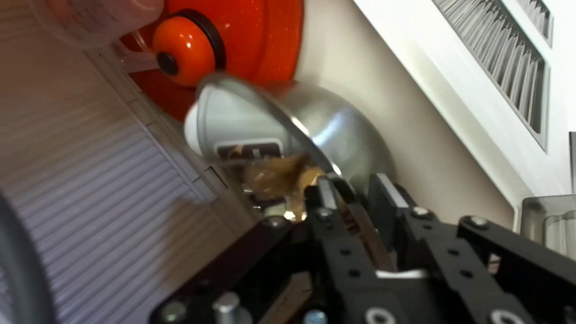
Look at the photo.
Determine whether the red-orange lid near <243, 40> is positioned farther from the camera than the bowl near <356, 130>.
Yes

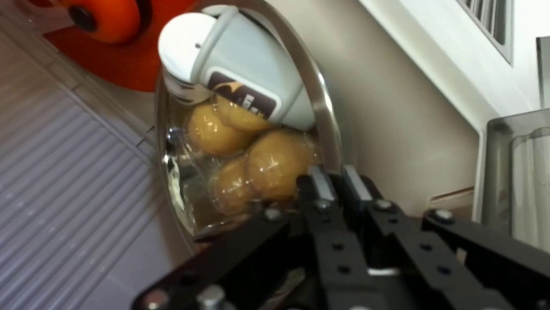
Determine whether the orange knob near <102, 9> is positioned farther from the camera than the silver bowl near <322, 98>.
Yes

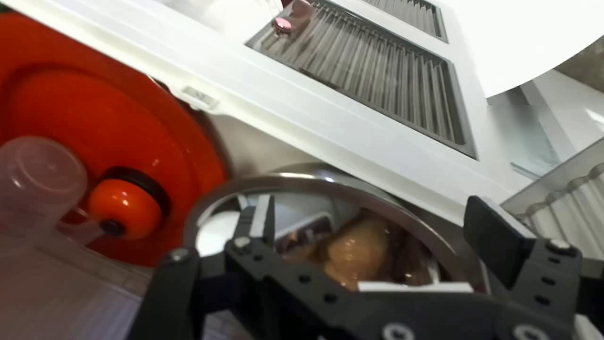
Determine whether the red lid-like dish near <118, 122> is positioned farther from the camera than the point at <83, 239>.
No

